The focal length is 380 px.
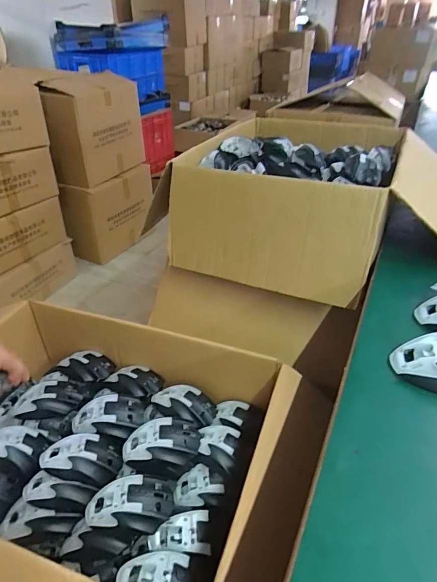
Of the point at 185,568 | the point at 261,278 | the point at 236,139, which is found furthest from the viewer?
the point at 236,139

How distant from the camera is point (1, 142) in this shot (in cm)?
137.5

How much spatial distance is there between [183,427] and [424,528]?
1.224 ft

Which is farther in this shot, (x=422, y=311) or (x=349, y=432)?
(x=422, y=311)

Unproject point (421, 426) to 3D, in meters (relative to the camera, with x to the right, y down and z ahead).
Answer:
(0.196, 0.131, 0.366)

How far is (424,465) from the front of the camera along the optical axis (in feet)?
1.101

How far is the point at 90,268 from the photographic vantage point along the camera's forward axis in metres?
1.951

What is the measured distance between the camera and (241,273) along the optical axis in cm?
68.3

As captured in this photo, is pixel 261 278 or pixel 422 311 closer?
pixel 422 311

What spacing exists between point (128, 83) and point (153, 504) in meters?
1.915

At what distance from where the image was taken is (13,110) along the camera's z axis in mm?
1354

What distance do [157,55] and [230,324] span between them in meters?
2.055

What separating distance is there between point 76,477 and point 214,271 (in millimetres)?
396

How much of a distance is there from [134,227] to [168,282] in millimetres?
1232

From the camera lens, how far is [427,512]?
30.2cm

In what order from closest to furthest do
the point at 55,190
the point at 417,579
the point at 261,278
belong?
the point at 417,579, the point at 261,278, the point at 55,190

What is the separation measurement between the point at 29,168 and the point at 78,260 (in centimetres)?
60.4

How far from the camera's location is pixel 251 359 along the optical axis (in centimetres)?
62.9

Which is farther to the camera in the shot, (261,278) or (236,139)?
(236,139)

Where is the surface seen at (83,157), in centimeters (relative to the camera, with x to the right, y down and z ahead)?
(-61.7, -61.3, 173.4)

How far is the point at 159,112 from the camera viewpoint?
233.1cm

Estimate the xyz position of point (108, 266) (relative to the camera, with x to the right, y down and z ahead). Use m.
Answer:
(-0.595, -0.131, 2.044)

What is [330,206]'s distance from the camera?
23.20 inches
